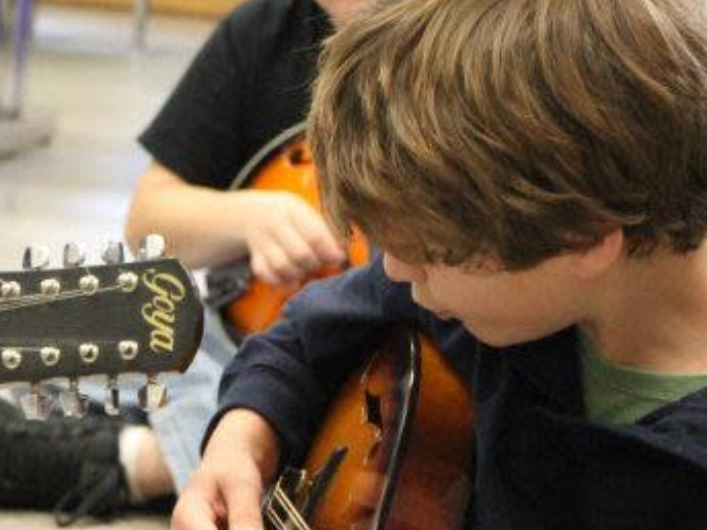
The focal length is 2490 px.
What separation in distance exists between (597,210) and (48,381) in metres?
0.41

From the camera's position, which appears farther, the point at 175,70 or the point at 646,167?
the point at 175,70

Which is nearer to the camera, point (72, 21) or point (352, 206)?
point (352, 206)

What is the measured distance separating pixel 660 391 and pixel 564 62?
237mm

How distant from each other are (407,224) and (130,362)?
9.8 inches

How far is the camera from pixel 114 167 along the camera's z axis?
566 cm

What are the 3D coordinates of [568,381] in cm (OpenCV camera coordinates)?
(13, 7, 158)

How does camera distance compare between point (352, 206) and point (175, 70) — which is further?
point (175, 70)

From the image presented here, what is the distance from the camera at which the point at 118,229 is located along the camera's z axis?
483 centimetres

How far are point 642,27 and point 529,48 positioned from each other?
0.07 m

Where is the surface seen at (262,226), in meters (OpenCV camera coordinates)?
(-0.10, -0.04, 2.64)

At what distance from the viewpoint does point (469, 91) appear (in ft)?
4.72

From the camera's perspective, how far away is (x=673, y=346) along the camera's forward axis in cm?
156

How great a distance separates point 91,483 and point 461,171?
1590mm

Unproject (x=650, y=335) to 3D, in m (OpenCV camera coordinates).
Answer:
(0.18, 0.04, 1.57)

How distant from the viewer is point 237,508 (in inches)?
66.7

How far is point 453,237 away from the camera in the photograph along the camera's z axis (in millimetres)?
1463

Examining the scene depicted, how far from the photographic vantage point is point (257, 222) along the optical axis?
8.72 feet

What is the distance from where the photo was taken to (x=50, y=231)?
15.6 feet

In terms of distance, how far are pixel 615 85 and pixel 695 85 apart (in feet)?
0.18

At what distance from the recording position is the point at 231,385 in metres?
1.85
